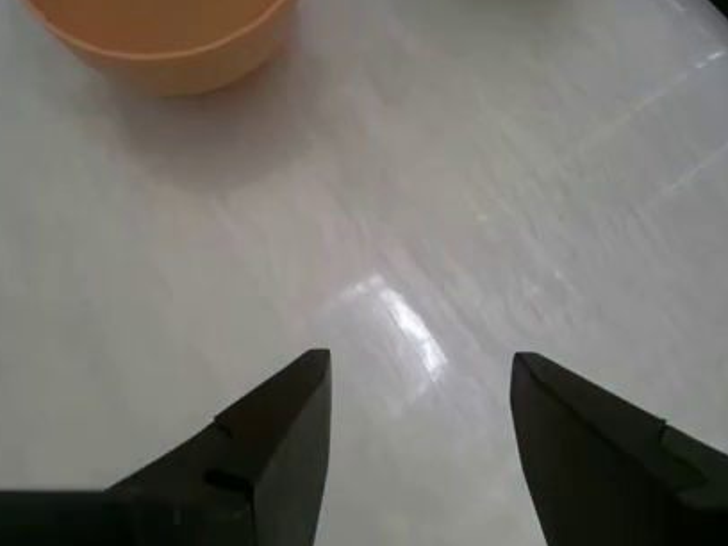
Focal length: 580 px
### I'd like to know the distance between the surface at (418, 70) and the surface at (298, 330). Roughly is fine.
around 17 centimetres

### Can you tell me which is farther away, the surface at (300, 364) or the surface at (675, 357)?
the surface at (675, 357)

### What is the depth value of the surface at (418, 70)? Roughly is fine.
around 35 centimetres

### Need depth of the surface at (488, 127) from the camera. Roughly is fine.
around 33 centimetres

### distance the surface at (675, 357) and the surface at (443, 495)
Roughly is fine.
around 13 centimetres

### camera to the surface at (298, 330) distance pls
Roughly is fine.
around 29 centimetres

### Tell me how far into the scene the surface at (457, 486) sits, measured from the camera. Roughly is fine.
around 27 centimetres

